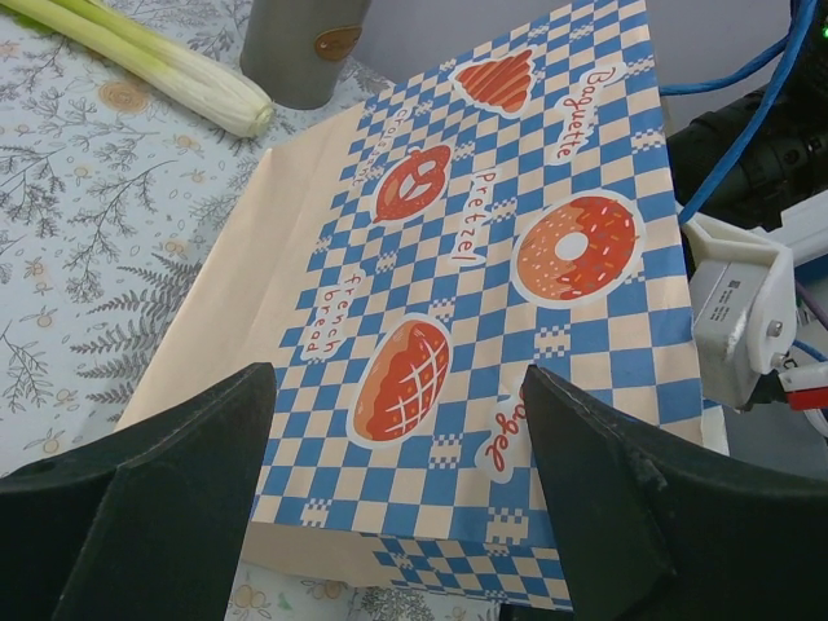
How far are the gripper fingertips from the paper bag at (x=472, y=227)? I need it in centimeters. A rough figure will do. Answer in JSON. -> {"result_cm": 10}
